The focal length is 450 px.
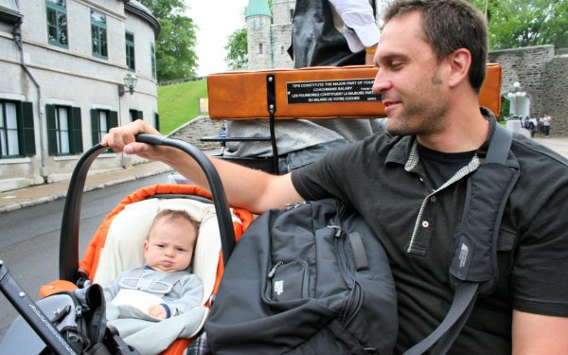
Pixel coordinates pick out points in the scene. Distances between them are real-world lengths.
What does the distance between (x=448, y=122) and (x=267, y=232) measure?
79 cm

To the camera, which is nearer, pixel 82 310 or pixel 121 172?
pixel 82 310

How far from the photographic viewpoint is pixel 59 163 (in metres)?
15.4

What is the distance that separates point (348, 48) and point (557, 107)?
133ft

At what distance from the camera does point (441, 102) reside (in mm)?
1649

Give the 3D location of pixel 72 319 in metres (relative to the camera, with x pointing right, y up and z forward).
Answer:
(-0.63, -0.42, 1.34)

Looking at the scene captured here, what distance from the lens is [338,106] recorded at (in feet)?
7.82

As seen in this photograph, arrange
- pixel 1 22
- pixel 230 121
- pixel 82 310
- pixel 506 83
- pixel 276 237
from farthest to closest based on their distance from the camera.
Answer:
pixel 506 83
pixel 1 22
pixel 230 121
pixel 276 237
pixel 82 310

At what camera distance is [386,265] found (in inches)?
61.2

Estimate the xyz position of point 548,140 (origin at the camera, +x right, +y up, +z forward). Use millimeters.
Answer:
(17612, 2457, 29859)

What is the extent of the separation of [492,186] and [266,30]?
5077cm

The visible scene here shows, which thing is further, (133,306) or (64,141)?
(64,141)

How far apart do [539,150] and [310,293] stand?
92cm

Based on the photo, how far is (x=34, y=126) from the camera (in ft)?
47.1

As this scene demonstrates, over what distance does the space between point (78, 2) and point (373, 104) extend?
17237 mm

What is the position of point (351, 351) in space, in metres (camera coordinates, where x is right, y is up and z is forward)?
(0.19, -0.50, 1.28)

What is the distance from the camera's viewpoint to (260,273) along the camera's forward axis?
1511 mm

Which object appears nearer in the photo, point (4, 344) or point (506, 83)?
point (4, 344)

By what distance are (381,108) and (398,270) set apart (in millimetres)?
998

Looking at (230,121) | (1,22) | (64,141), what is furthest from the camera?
(64,141)

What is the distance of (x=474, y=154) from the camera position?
164 centimetres

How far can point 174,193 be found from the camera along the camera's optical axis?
7.63ft

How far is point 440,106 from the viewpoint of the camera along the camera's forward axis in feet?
5.42
